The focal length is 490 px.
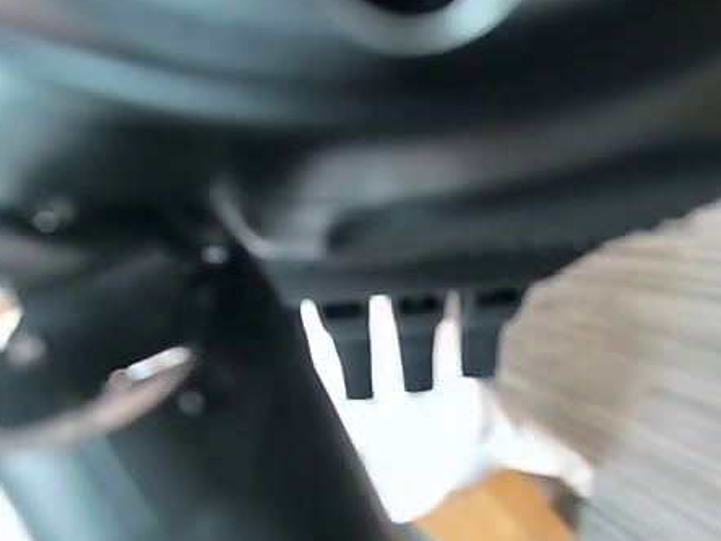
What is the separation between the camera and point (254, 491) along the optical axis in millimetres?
60

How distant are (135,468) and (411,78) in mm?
50

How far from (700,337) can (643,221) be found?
0.92 m

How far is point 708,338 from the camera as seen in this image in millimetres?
774

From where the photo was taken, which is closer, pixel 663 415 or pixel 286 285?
pixel 286 285

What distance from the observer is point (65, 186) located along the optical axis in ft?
0.18

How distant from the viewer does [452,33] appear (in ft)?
0.15

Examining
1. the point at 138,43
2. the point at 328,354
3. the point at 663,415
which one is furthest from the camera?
the point at 663,415

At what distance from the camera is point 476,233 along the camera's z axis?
0.198 feet

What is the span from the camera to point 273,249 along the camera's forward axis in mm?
61

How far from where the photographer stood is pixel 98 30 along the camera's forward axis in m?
0.04

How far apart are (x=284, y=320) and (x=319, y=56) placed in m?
0.04

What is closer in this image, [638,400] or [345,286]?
[345,286]

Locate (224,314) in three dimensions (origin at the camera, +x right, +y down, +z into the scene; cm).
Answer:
(-1.7, 0.6, 6.4)

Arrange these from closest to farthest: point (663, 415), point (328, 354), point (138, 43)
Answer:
point (138, 43) → point (328, 354) → point (663, 415)

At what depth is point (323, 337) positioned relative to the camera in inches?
5.42

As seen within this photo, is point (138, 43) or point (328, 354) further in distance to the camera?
point (328, 354)

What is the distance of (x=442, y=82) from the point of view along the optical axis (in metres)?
0.05

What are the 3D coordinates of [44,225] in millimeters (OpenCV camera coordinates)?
(-34, -5, 58)

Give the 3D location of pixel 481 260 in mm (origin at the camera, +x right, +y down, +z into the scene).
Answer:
(19, -1, 75)

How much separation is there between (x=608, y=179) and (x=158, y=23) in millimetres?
47

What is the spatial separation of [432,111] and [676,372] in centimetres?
92.1
